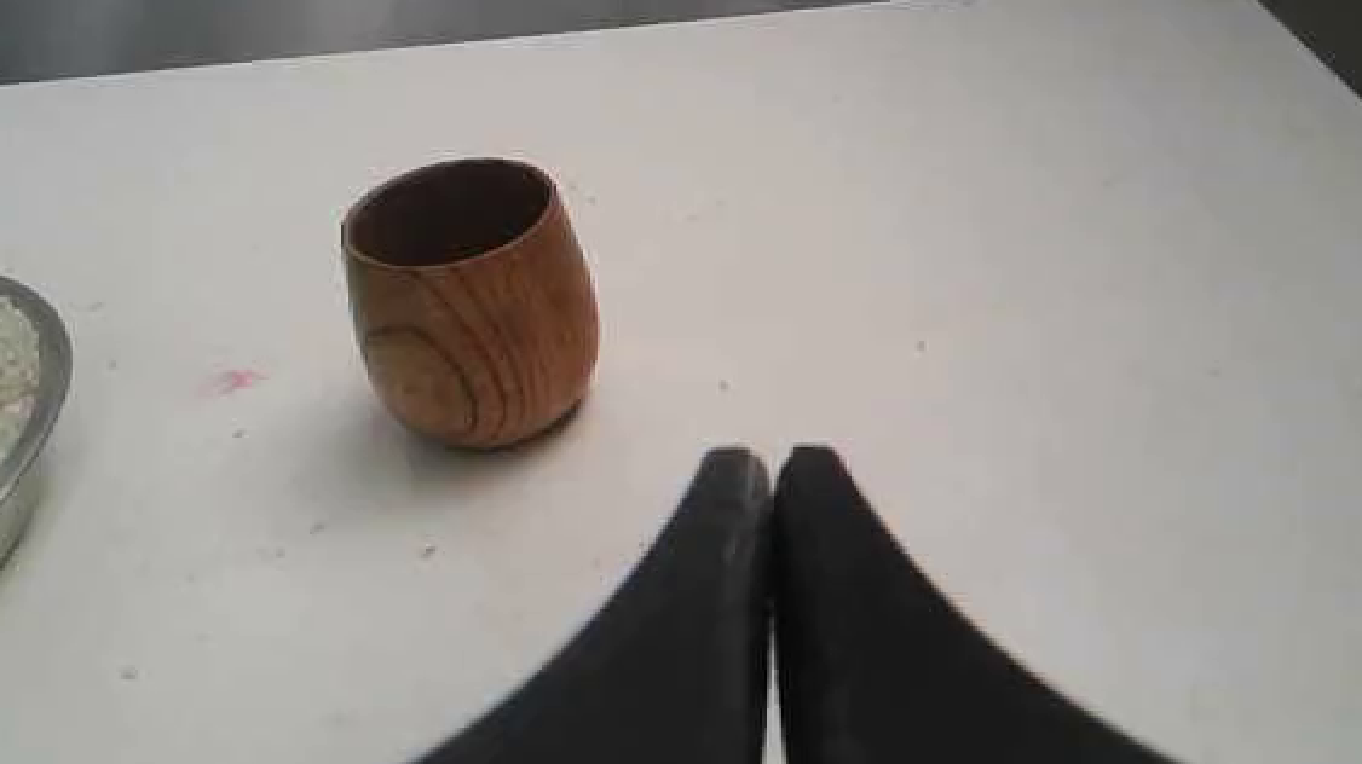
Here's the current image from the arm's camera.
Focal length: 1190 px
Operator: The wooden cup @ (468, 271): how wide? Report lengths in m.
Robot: Close to 0.073 m.
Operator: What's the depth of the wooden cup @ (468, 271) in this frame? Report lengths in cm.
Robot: 34.7 cm from the camera.
